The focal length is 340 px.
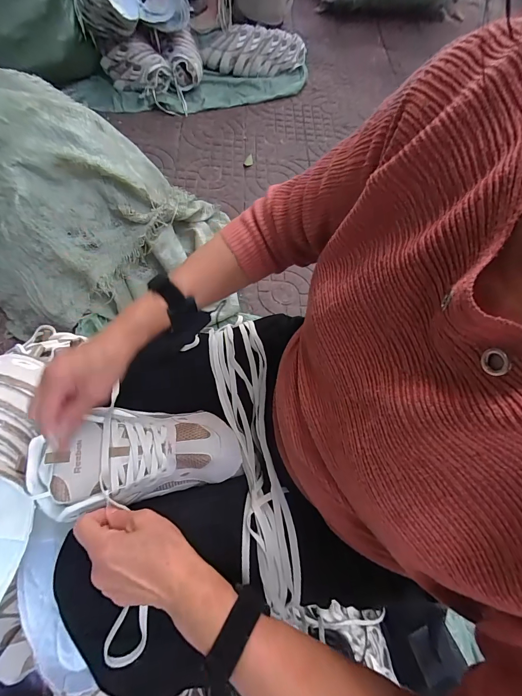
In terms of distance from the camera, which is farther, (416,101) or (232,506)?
(232,506)

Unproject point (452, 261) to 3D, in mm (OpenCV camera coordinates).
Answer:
(110, -51, 199)

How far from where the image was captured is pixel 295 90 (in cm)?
139.2

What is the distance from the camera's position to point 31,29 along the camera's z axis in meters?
0.901

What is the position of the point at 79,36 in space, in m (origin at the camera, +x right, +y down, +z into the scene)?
(-0.630, -1.081, 1.073)

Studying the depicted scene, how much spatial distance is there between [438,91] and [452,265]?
108 mm

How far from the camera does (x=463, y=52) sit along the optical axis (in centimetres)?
19.5

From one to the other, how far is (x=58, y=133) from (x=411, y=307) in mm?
769

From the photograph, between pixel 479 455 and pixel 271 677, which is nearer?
pixel 479 455

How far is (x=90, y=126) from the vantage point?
0.691m

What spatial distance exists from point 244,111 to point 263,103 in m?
0.108

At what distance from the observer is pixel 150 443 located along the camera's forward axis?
1.323ft

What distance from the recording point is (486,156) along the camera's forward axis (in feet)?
0.617

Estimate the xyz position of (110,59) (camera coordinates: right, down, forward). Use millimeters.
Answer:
(-563, -1079, 1167)

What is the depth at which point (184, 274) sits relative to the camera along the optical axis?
378 millimetres

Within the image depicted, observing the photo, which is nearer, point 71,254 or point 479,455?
point 479,455

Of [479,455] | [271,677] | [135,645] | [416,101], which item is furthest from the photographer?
[135,645]

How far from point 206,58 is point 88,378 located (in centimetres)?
157.6

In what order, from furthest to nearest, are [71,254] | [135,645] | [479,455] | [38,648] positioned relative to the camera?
[71,254] → [38,648] → [135,645] → [479,455]

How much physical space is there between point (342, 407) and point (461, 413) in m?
0.105

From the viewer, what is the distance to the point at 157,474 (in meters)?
0.401

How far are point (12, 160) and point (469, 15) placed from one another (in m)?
2.393

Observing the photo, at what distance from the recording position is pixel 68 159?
2.101 ft
